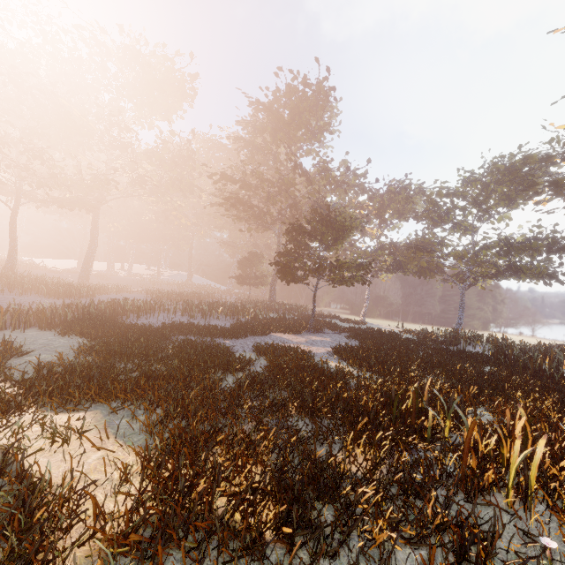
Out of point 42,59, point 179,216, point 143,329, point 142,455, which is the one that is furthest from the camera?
point 179,216

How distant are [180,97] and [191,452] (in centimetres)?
5425

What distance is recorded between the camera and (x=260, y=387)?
25.6 feet

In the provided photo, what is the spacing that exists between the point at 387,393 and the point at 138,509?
258 inches

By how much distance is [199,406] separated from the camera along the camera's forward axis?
22.1 ft

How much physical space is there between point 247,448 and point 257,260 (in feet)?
121

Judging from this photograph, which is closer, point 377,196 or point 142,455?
point 142,455

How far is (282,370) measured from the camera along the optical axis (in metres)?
9.65

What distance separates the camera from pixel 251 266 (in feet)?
135

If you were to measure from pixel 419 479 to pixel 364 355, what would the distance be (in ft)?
27.5

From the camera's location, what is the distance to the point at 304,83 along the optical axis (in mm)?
29625

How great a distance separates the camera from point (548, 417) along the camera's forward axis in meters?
7.49

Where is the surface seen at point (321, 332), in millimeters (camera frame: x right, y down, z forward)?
(2762, 3506, 19859)

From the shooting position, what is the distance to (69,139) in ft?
108

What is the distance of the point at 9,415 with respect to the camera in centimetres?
518

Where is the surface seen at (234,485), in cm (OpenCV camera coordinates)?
(-69, 290, 404)

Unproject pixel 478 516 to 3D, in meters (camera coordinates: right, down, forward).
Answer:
(2.62, 3.13, 3.78)

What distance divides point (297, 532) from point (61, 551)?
99.6 inches

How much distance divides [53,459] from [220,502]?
2.79 meters

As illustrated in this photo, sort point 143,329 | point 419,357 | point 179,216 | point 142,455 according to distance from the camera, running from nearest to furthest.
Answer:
point 142,455
point 419,357
point 143,329
point 179,216

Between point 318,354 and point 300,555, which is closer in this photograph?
point 300,555

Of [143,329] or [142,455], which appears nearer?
[142,455]

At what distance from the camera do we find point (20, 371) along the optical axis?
297 inches
